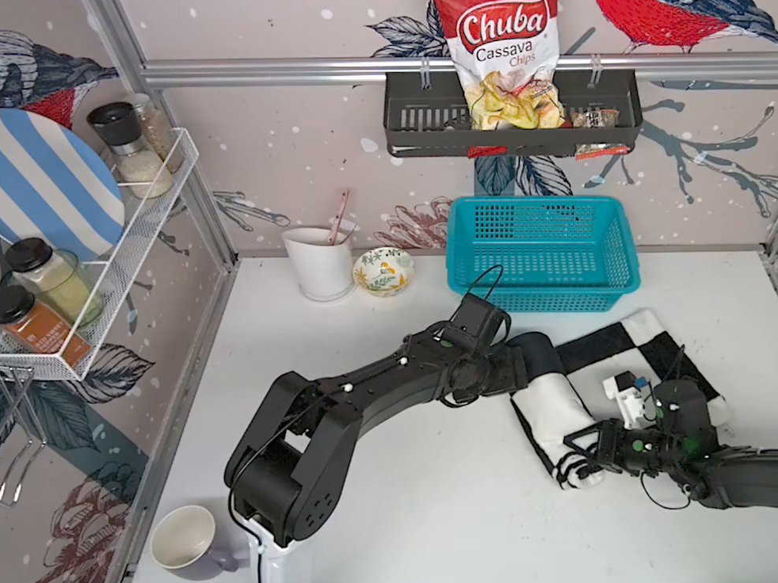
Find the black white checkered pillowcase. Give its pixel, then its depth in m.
(562, 395), 0.931 m
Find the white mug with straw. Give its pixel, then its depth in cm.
(320, 255), 106.2 cm
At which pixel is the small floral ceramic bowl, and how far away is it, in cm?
(384, 272), 119.4 cm
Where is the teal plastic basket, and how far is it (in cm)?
(530, 254), 123.2 cm
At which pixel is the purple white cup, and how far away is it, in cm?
(188, 530), 77.8 cm
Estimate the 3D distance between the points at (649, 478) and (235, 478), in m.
0.556
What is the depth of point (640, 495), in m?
0.816
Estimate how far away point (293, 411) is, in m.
0.523
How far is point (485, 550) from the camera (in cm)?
84.3
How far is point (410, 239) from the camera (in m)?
1.268
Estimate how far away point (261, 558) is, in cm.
55.9
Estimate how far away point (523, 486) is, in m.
0.918
